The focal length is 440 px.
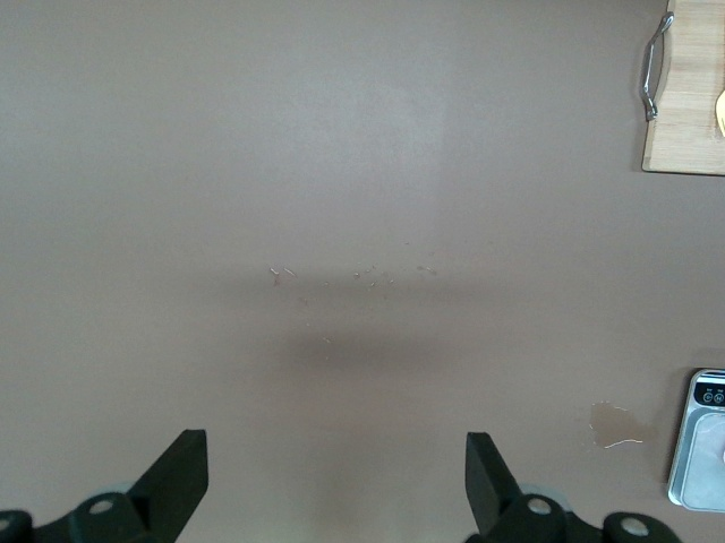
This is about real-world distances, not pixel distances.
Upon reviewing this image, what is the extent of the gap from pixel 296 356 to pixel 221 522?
0.286 m

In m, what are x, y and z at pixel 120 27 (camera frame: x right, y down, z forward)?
(-0.290, -0.294, 0.514)

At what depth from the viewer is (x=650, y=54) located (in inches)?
20.21

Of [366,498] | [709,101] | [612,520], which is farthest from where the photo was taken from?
[366,498]

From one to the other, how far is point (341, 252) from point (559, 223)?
0.917 ft

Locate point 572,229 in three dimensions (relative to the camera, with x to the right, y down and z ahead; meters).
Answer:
(0.263, -0.060, 0.557)

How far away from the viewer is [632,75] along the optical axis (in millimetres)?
521

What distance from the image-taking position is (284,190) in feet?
1.805

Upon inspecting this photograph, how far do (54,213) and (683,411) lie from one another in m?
0.880

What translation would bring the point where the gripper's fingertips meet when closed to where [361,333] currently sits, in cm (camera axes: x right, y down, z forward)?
(0.5, 1.3, 42.2)

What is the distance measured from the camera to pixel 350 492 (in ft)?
2.076

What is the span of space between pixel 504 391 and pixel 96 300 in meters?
0.563

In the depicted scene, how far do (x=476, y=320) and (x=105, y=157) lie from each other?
0.516 m

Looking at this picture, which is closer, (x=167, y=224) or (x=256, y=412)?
(x=167, y=224)

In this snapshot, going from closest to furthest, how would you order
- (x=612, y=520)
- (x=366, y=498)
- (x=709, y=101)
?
(x=612, y=520) < (x=709, y=101) < (x=366, y=498)

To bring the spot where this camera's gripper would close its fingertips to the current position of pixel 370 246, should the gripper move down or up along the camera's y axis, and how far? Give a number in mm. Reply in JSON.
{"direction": "up", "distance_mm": 101}

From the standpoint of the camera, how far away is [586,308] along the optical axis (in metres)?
0.578

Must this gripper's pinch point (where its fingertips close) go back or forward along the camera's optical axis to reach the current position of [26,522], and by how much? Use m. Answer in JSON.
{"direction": "back", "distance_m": 0.067}

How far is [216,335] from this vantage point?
588mm

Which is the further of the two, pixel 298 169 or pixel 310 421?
pixel 310 421

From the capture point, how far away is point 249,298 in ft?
1.895

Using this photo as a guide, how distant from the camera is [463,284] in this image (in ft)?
1.878

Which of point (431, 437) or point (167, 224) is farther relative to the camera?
point (431, 437)

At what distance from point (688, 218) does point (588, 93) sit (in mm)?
207

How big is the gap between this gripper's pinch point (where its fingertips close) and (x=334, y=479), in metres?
0.519

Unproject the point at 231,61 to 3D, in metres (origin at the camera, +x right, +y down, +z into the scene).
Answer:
(-0.160, -0.257, 0.521)

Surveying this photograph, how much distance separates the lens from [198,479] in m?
0.147
